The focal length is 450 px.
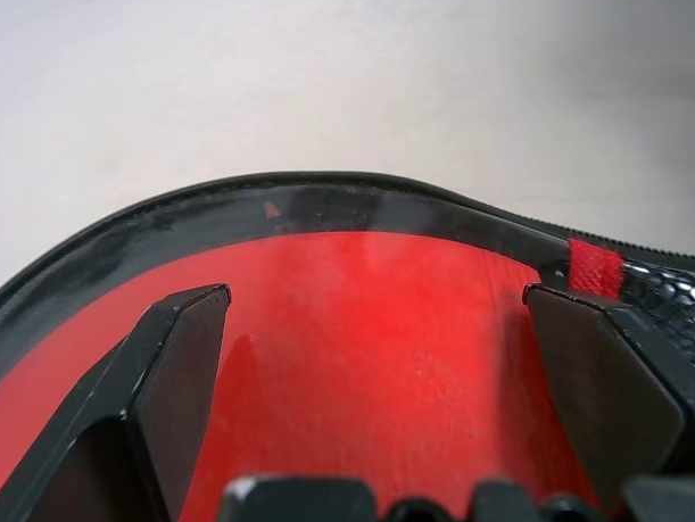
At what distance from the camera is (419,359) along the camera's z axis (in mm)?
107

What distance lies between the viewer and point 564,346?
0.289 feet

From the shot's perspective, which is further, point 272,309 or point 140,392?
point 272,309

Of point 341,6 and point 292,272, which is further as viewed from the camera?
point 341,6

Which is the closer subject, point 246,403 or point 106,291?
point 246,403

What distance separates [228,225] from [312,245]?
28mm

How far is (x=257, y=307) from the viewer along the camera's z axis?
12.0 cm

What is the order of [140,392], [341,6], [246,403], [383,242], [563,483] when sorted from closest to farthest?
[140,392]
[563,483]
[246,403]
[383,242]
[341,6]

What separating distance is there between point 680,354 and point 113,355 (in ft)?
0.279

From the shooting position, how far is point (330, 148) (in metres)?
0.184

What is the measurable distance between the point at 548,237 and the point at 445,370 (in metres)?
0.044

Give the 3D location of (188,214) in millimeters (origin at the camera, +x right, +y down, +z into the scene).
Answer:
(-50, -15, 141)

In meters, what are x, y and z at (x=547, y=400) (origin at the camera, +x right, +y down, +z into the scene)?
(0.043, 0.030, 0.096)

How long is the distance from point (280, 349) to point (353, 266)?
0.031 m

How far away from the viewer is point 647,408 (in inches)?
2.55

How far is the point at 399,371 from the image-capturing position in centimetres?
10.6

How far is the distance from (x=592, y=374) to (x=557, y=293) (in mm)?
21

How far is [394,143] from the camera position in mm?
181

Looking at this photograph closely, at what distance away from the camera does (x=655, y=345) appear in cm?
6.8

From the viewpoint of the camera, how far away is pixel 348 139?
0.186 metres

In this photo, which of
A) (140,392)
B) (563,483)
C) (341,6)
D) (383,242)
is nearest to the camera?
(140,392)

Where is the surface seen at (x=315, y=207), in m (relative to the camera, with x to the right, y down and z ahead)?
(-0.010, -0.016, 0.134)

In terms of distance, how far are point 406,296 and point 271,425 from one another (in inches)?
1.83
